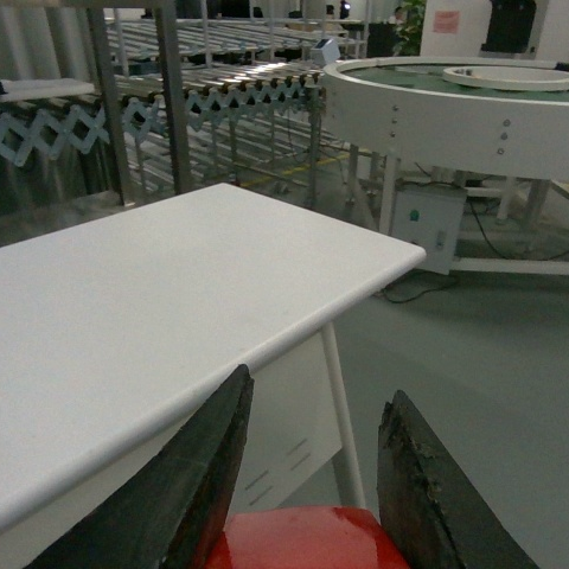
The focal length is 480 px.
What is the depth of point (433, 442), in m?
0.08
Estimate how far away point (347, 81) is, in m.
1.83
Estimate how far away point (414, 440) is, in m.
0.08
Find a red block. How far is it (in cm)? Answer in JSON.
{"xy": [306, 538], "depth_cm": 7.4}
